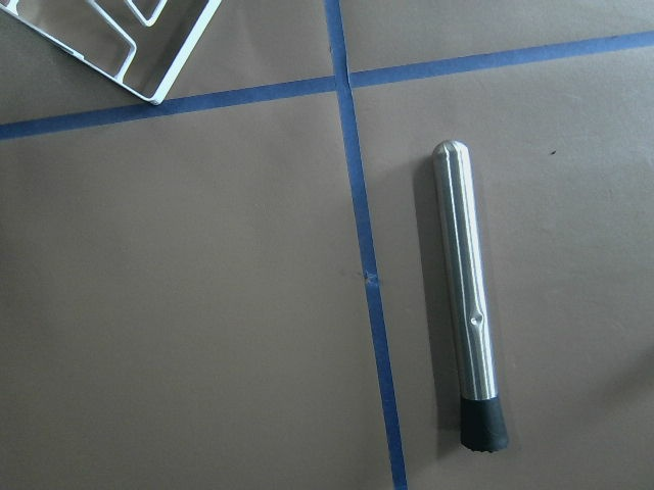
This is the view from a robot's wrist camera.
How far back from the lens is the spot at pixel (337, 206)? Give it in cm. Digits only. Answer: 32.3
Checking: how far is the spot at pixel (4, 437) from my camera right now? Give it in cm. Digits only. Answer: 32.7
Camera-to-spot at pixel (374, 49) range? Give it in cm. Digits only. Answer: 31.4
